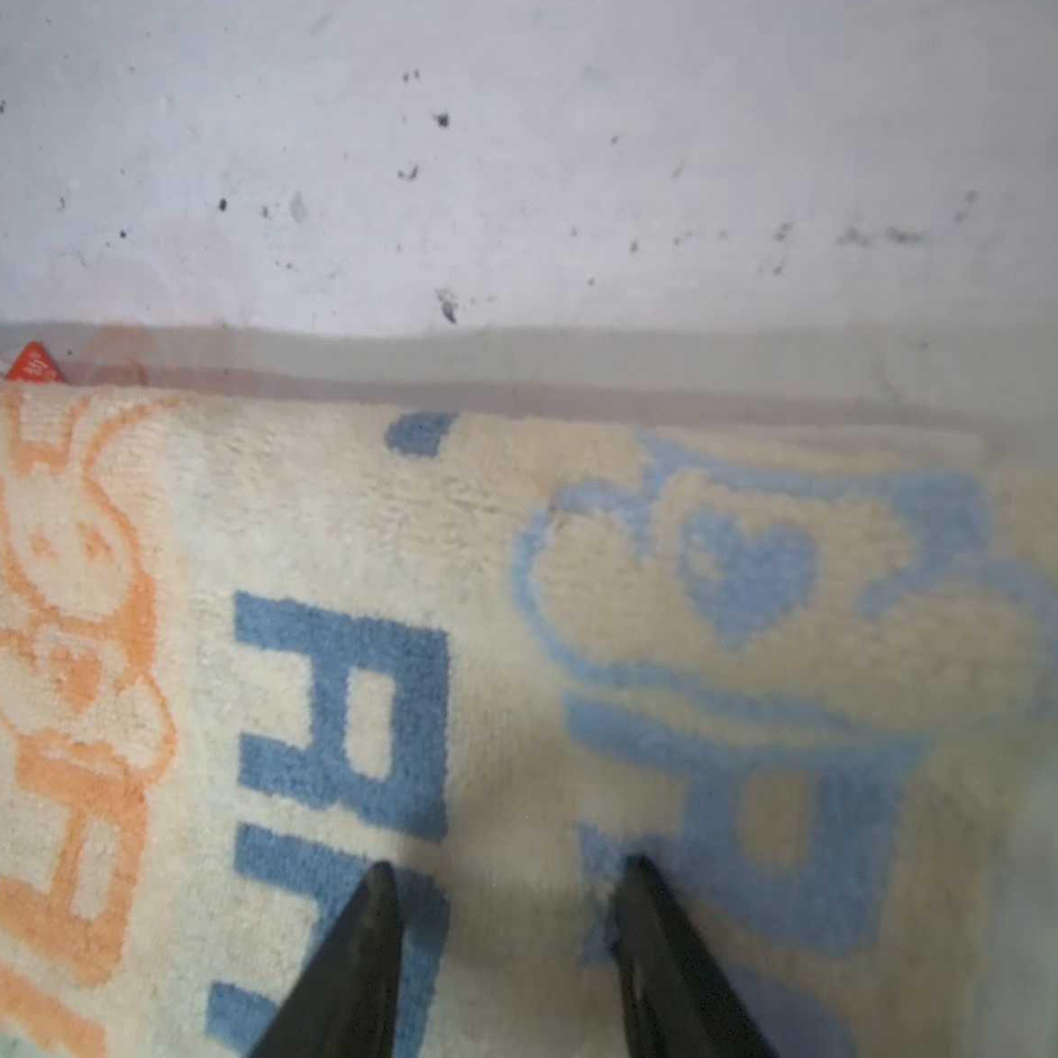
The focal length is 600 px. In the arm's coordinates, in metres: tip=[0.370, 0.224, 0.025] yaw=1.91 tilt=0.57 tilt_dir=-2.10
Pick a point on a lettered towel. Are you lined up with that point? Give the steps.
Lettered towel: pixel (216, 650)
Where the gripper would land: (502, 895)
Offset right in the picture ≈ -0.051 m
Offset up in the picture ≈ 0.034 m
Picture right, in the arm's axes = (cos(yaw), sin(yaw)) = (cos(1.91), sin(1.91)) = (-0.333, 0.943)
Picture up, in the arm's axes = (-sin(yaw), cos(yaw)) = (-0.943, -0.333)
Move = offset right * picture right + offset up * picture up = -0.051 * (-0.333, 0.943) + 0.034 * (-0.943, -0.333) = (-0.015, -0.059) m
Goal = tip + move = (0.370, 0.224) + (-0.015, -0.059) = (0.355, 0.165) m
Distance to move = sqrt((-0.015)^2 + (-0.059)^2) = 0.061 m
Lined up (within 0.02 m)? 0.061 >= 0.02, so no
